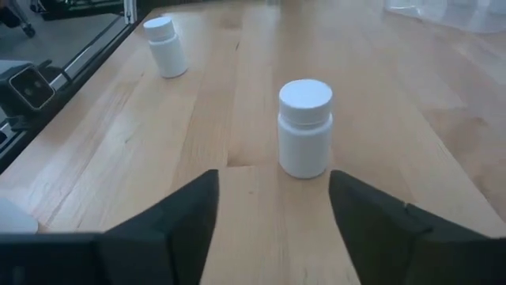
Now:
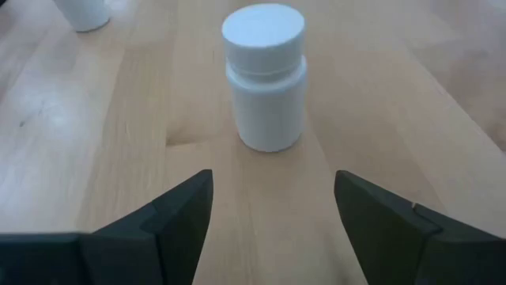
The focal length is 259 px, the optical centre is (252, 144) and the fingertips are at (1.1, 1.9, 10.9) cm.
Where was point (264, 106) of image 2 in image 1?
[302, 144]
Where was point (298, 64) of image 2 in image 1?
[326, 120]
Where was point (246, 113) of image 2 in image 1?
[288, 148]
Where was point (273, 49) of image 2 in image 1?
[311, 110]
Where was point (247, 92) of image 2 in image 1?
[290, 134]
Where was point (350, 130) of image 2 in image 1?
[364, 167]
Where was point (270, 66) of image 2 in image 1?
[308, 120]
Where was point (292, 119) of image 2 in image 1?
[320, 156]
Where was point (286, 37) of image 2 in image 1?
[320, 103]
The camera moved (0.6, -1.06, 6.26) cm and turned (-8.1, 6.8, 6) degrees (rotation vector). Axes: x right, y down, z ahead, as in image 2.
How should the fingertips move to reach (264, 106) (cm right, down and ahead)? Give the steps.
Match in image 1: (302, 144)
Lens distortion: small
Without the rotation = (302, 144) rotated by (8.1, -6.8, -6) degrees = (269, 104)
Disparity in x = 269 - 264 = 5 px, too small to triangulate
Estimated depth ≈ 12.6 cm
Right of the camera = (x - centre x) · depth / focal length = (264 - 252) · 12.6 / 259 = 0.6 cm
Down from the camera = (y - centre y) · depth / focal length = (106 - 144) · 12.6 / 259 = -1.8 cm
Offset = (right, down, depth) - fingertips = (0.6, -1.8, 12.6) - (1.1, 1.9, 10.9) = (-0.5, -3.7, 1.7) cm
If I closed now, would that point be between the fingertips? no
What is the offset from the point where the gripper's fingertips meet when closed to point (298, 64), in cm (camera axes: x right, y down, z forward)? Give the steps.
Match in image 1: (326, 120)
Lens distortion: small
Without the rotation = (326, 120) rotated by (8.1, -6.8, -6) degrees = (290, 77)
Disparity in y = 77 - 64 = 13 px
Pixels from centre = 77 - 144 = -67 px
Depth = (focal length · move down - pixels from centre · move ahead) / disparity = (259 · (-1.06) - (-67) · 6.26) / 13 = (-274.54 - (-419.42)) / 13 = 144.88 / 13 = 11.1 cm
Right of the camera = (x - centre x) · depth / focal length = (298 - 252) · 11.1 / 259 = 2.0 cm
Down from the camera = (y - centre y) · depth / focal length = (64 - 144) · 11.1 / 259 = -3.4 cm
Offset = (right, down, depth) - fingertips = (2.0, -3.4, 11.1) - (1.1, 1.9, 10.9) = (0.9, -5.3, 0.2) cm
If I closed now, would that point be between the fingertips? no
